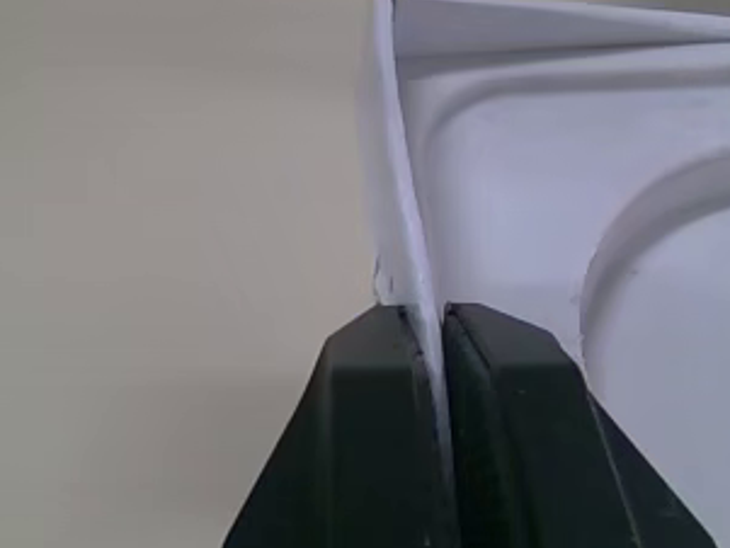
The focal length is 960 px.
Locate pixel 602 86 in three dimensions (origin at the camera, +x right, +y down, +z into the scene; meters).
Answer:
(0.029, -0.023, 0.119)

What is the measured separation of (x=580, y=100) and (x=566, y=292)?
2.6 cm

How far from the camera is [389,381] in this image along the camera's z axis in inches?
2.99

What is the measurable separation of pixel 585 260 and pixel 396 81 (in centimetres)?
3.1

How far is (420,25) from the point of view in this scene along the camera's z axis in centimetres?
11.5

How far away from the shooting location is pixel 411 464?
0.068 meters

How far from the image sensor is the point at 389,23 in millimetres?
112

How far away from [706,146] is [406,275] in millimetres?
46

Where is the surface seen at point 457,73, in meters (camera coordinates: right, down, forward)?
(0.011, -0.024, 0.117)

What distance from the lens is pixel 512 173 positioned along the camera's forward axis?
11.3 centimetres

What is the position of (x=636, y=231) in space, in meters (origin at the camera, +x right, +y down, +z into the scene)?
(0.032, -0.005, 0.115)

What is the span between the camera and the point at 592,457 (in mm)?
68

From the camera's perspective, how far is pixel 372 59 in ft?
0.382

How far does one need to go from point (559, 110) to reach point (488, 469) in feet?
0.199

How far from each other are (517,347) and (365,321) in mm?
15

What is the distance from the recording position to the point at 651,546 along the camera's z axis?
6.4 centimetres

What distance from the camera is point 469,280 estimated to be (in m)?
0.107
